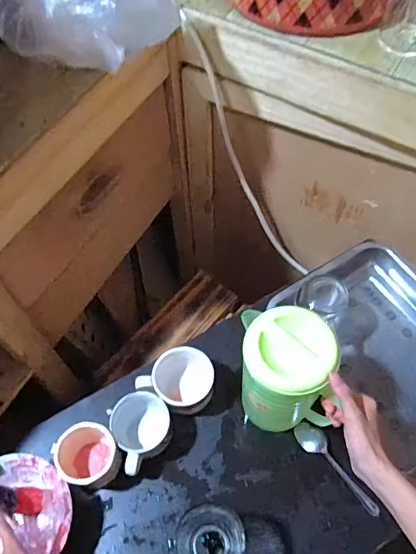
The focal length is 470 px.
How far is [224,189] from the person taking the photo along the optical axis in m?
0.98

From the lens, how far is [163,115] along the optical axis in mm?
846

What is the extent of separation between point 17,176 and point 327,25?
1.479 ft

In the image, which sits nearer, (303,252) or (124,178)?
(124,178)

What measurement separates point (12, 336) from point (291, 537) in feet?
1.62

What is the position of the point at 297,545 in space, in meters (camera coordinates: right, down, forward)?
(0.119, 0.358, 0.596)

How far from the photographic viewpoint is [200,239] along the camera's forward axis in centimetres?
111.5

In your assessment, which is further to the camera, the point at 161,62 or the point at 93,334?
the point at 93,334

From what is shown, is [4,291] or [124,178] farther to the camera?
[124,178]

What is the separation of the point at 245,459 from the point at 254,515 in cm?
7.6

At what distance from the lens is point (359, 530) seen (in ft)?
1.97

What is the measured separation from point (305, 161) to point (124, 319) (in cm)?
48.8

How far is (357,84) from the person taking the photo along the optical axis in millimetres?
659

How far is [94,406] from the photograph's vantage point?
0.69m

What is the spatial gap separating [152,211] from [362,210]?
1.333ft

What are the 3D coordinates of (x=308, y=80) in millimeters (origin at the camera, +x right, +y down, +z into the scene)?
(144, -278, 702)

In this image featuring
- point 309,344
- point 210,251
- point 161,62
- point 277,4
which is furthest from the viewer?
point 210,251

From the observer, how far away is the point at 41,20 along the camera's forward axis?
0.55 meters

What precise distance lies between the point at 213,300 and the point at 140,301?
0.23m

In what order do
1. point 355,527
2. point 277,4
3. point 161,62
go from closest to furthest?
point 355,527, point 277,4, point 161,62

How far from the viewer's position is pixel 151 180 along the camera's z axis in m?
0.90

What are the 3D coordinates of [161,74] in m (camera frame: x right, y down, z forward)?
(-0.073, -0.316, 0.782)

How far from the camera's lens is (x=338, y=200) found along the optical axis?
0.87 m
